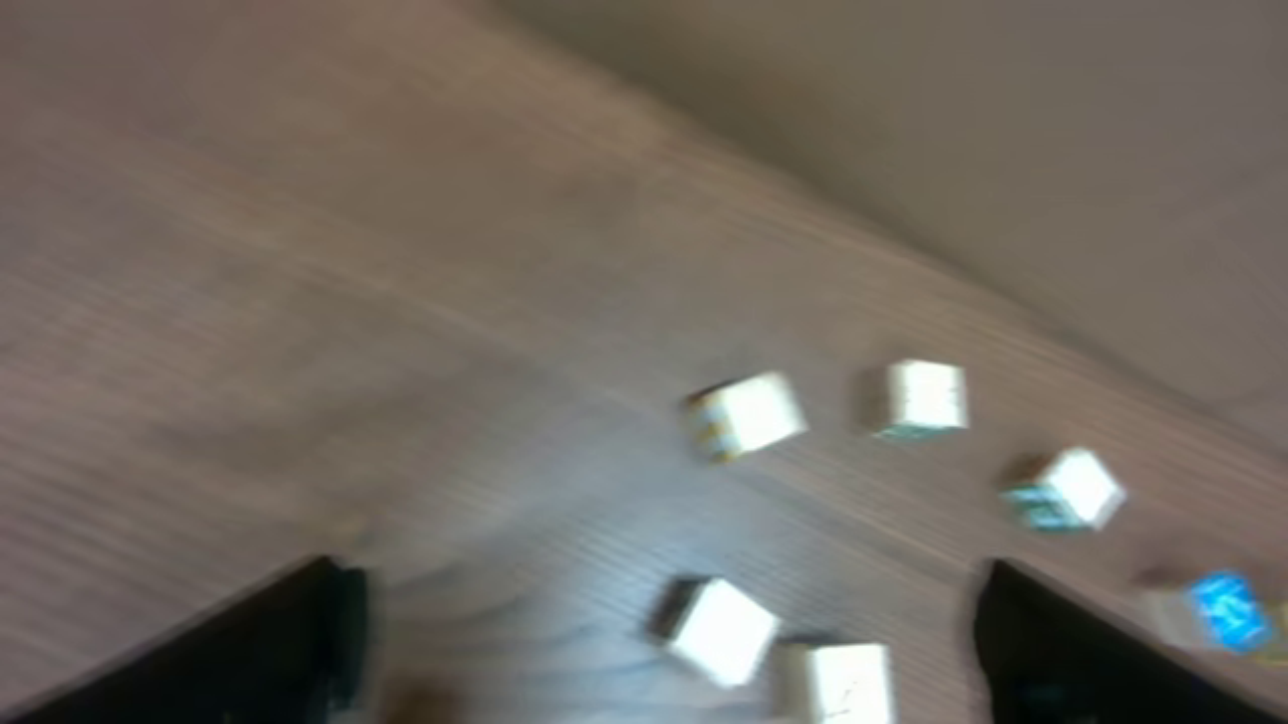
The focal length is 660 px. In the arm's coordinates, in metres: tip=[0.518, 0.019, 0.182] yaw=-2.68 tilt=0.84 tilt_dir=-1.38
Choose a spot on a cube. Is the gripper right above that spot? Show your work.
Cube: at (745, 413)
Going straight down, the gripper lands at: (510, 594)
Gap right in the image ≈ 0.091 m
Gap up in the image ≈ 0.075 m
Image right, in the arm's axes = (cos(yaw), sin(yaw)) = (cos(-2.68), sin(-2.68)) = (-0.895, -0.445)
Image up, in the arm's axes = (-sin(yaw), cos(yaw)) = (0.445, -0.895)
Move = gap right · image right + gap up · image up = 0.091 · (-0.895, -0.445) + 0.075 · (0.445, -0.895) = (-0.048, -0.108) m
Goal = tip + move = (0.518, 0.019) + (-0.048, -0.108) = (0.470, -0.089) m
Length of the move = √((-0.048)² + (-0.108)²) = 0.118 m
Lined up (within 0.02 m)? 0.118 ≥ 0.02, so no
